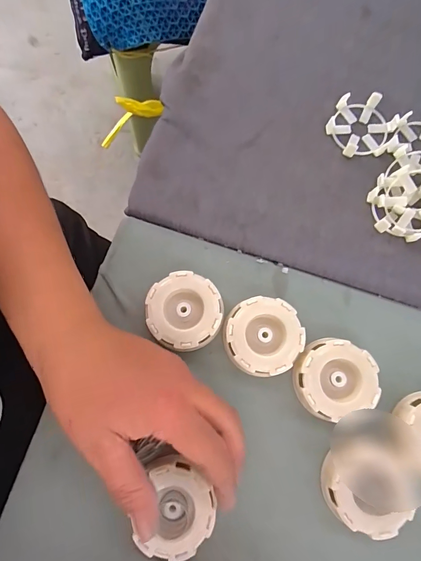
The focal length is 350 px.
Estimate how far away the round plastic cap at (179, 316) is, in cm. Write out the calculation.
Edges: (184, 270), (184, 352)
Physical span ~ 6.6 cm
Span in pixels = 352 - 270 = 82 px
Depth = focal length * physical span / span in pixels = 350 * 6.6 / 82 = 28.2 cm
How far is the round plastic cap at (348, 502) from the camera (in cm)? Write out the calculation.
Edges: (323, 460), (412, 520)
Physical span ~ 7.9 cm
Span in pixels = sqrt((412 - 323)**2 + (520 - 460)**2) = 107 px
Depth = focal length * physical span / span in pixels = 350 * 7.9 / 107 = 25.8 cm
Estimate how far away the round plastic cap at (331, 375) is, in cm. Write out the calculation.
Edges: (292, 380), (378, 380)
Physical span ~ 6.7 cm
Span in pixels = 378 - 292 = 86 px
Depth = focal length * physical span / span in pixels = 350 * 6.7 / 86 = 27.3 cm
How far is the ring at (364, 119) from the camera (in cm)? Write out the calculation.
Edges: (325, 125), (397, 125)
Physical span ~ 6.5 cm
Span in pixels = 397 - 325 = 72 px
Depth = focal length * physical span / span in pixels = 350 * 6.5 / 72 = 31.6 cm
